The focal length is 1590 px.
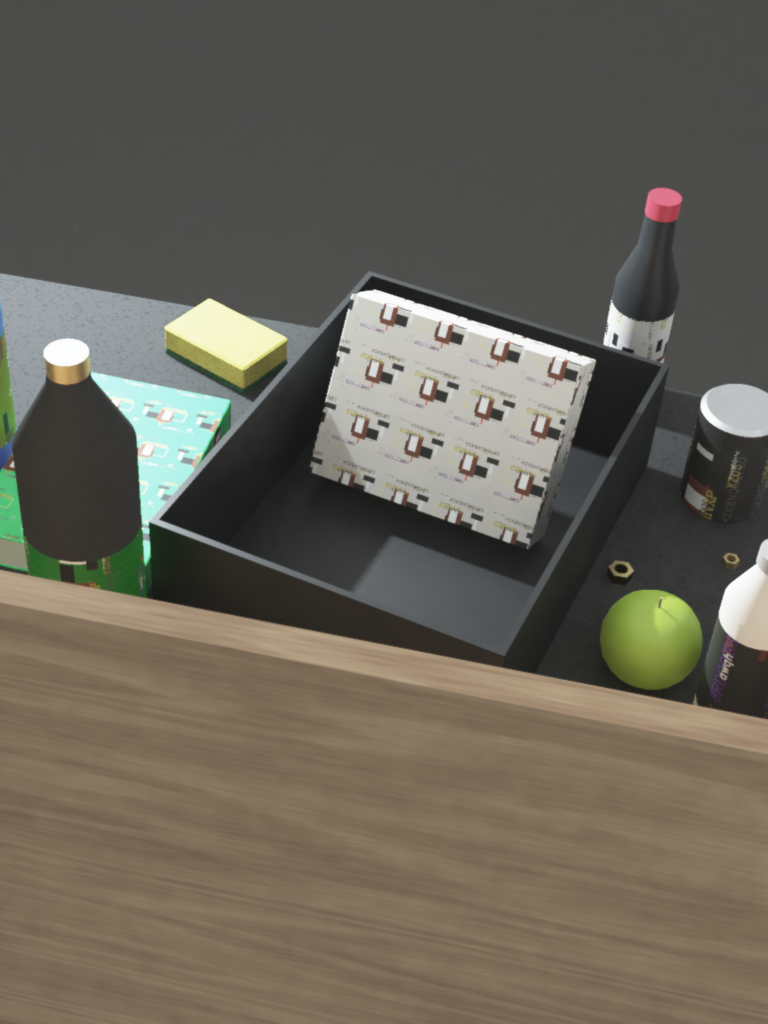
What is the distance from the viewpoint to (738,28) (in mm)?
4194

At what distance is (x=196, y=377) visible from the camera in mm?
1573

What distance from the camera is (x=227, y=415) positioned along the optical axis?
58.81 inches

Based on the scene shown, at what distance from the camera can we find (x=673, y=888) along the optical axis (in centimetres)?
76.9

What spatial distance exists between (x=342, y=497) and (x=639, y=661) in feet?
1.097

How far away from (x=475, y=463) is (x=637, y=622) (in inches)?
8.29

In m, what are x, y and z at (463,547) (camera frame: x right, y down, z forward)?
(0.070, 0.031, 1.411)

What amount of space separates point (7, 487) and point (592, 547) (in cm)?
51.0

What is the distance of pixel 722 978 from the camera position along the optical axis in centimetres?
80.9

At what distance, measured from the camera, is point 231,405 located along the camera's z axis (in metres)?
1.544

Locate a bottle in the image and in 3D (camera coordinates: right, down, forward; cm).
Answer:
(647, 284), at (24.3, -21.0, 146.7)

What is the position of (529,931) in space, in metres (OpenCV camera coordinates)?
(0.075, 0.215, 0.817)

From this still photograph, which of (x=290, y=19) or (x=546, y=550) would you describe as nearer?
(x=546, y=550)

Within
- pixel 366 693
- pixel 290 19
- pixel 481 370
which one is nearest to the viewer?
pixel 366 693

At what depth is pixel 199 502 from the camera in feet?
4.289

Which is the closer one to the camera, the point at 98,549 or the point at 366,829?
the point at 366,829

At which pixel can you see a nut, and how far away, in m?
(622, 569), 1.400 m

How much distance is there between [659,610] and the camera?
49.78 inches

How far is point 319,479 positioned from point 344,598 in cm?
28.9
